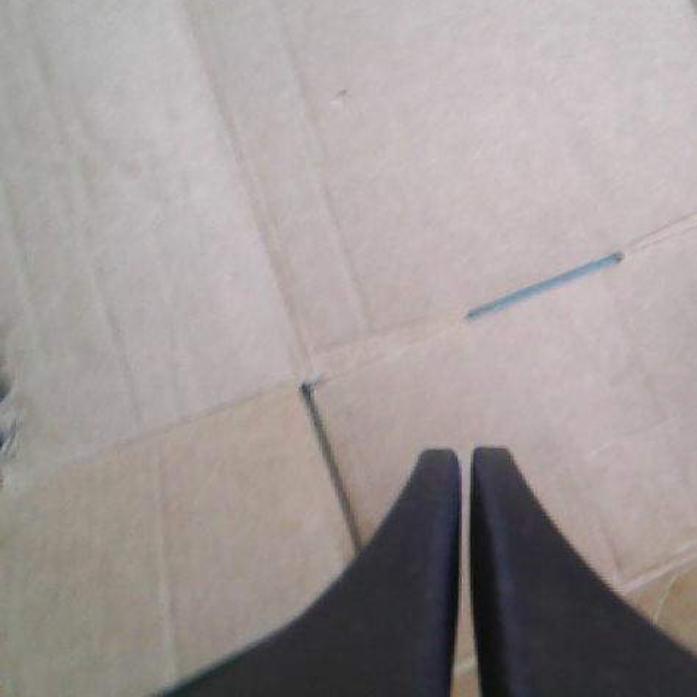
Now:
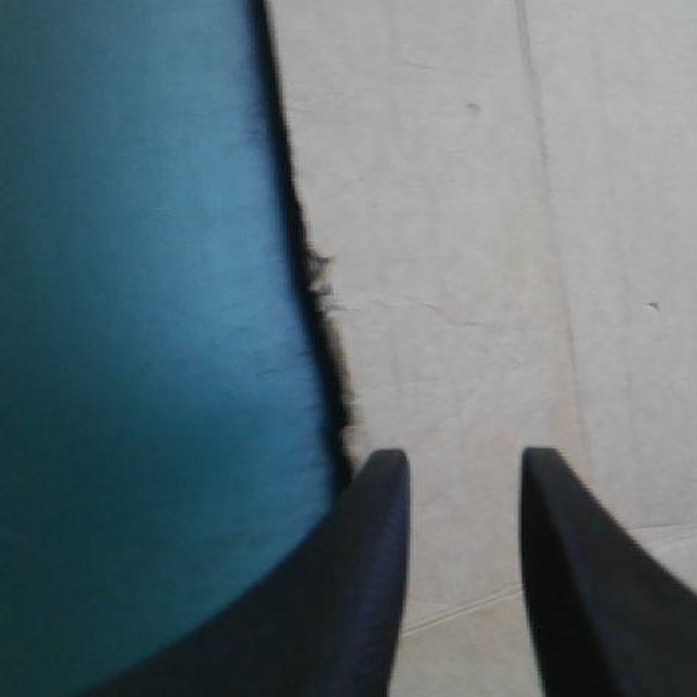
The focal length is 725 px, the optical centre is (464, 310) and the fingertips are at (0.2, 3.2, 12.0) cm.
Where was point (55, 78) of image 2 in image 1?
out of view
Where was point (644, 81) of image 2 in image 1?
out of view
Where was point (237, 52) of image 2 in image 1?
out of view
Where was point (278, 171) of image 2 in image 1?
out of view
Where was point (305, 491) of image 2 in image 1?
out of view
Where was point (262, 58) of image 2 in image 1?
out of view
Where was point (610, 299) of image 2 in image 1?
[285, 104]
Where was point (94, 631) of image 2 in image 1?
out of view
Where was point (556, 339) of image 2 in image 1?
[220, 163]
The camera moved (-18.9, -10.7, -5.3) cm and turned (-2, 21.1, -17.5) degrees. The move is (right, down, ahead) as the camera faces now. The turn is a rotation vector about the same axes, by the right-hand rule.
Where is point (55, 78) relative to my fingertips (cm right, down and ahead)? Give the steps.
Same point in image 1: out of view, so can't triangulate
Depth ≈ 20.2 cm
Right of the camera ≈ -11.2 cm
Down from the camera ≈ -6.4 cm
From the fingertips = (right, down, depth) - fingertips = (-11.2, -6.4, 20.2) - (0.2, 3.2, 12.0) = (-11.4, -9.6, 8.2) cm
Between the fingers? no
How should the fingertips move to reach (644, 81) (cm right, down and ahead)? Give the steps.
Same point in image 1: out of view, so can't triangulate
Depth ≈ 28.8 cm
Right of the camera = (x - centre x) · depth / focal length = (644 - 464) · 28.8 / 725 = 7.2 cm
Down from the camera = (y - centre y) · depth / focal length = (81 - 310) · 28.8 / 725 = -9.1 cm
From the fingertips = (right, down, depth) - fingertips = (7.2, -9.1, 28.8) - (0.2, 3.2, 12.0) = (7.0, -12.3, 16.8) cm
Between the fingers? no
